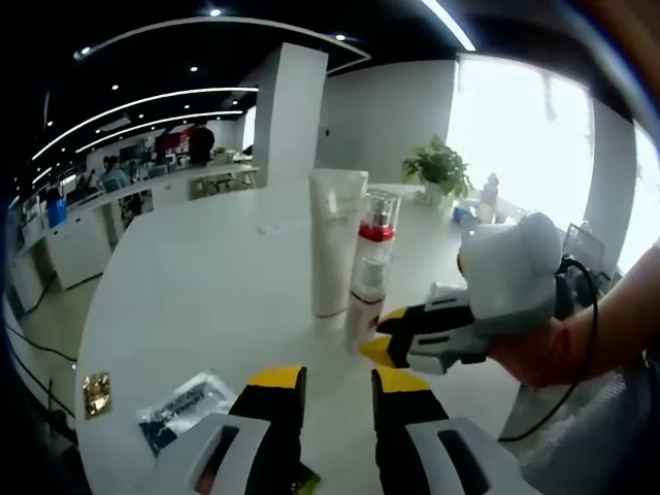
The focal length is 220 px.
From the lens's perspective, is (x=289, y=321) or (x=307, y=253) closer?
(x=289, y=321)

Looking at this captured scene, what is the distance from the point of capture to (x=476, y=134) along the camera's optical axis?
1.58 meters

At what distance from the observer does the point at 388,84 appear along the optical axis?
1.94 metres

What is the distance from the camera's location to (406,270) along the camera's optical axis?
419 millimetres

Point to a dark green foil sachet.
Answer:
[307,480]

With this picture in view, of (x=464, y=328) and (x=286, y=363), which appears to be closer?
(x=464, y=328)

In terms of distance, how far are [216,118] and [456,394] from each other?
244.36 inches

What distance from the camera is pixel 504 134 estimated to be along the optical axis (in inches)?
53.87

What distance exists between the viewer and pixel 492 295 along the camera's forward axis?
0.11 metres

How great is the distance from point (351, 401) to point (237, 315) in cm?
18.5

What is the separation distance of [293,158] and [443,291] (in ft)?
8.80

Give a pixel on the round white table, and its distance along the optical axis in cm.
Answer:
(196, 299), 28.2 cm

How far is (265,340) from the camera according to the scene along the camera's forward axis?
0.792ft

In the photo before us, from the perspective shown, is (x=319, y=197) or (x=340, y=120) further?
(x=340, y=120)

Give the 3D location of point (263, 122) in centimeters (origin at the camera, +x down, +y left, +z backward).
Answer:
(-183.9, 96.3, -216.1)

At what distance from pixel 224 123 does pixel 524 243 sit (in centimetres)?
612.4

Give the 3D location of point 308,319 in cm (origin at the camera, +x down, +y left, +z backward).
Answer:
(6.6, 4.2, -28.2)

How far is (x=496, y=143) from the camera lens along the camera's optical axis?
1.48 metres

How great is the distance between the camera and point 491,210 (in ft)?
2.56
